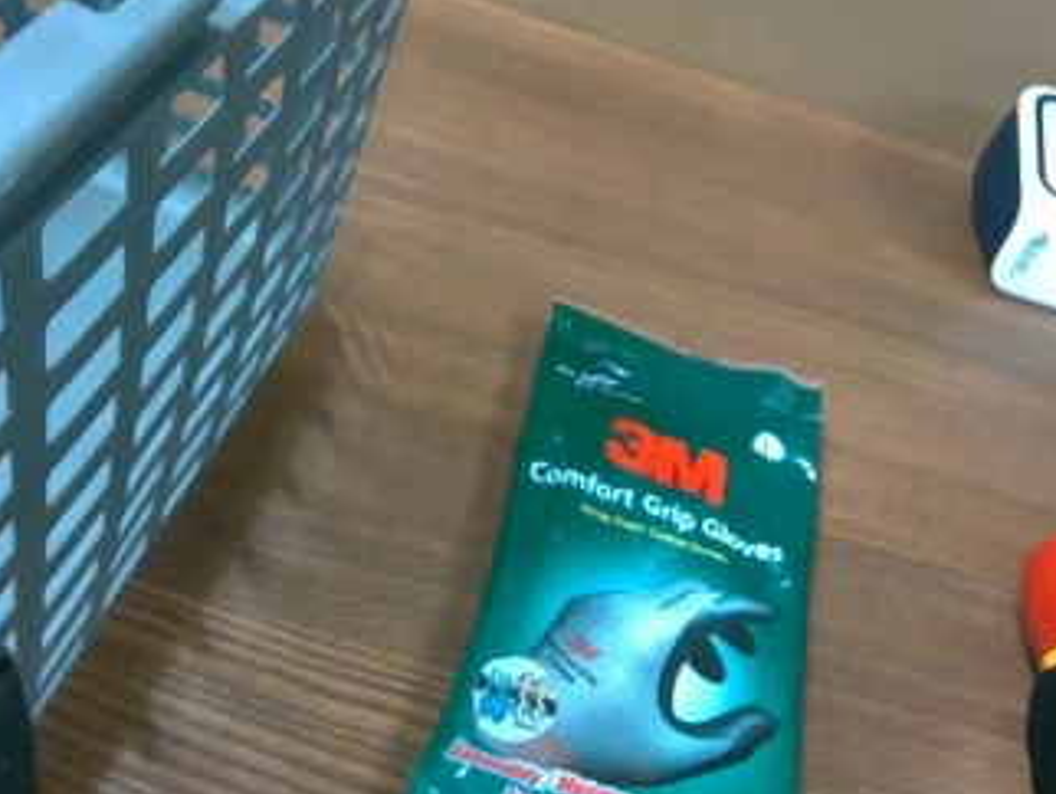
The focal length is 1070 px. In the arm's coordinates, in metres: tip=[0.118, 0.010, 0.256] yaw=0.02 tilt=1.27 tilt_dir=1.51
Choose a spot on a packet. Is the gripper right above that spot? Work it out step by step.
Packet: pixel (605, 779)
Where the gripper would land: below the image
Gap right in the image ≈ 0.088 m
Gap up in the image ≈ 0.104 m
Image right, in the arm's axes = (cos(yaw), sin(yaw)) = (cos(0.02), sin(0.02)) = (1.000, 0.020)
Image up, in the arm's axes = (-sin(yaw), cos(yaw)) = (-0.020, 1.000)
Move = gap right × image right + gap up × image up = 0.088 × (1.000, 0.020) + 0.104 × (-0.020, 1.000) = (0.086, 0.106) m
Goal = tip + move = (0.118, 0.010) + (0.086, 0.106) = (0.204, 0.116) m
Length of the move = √(0.086² + 0.106²) = 0.136 m
Lined up (within 0.02 m)? 0.136 ≥ 0.02, so no
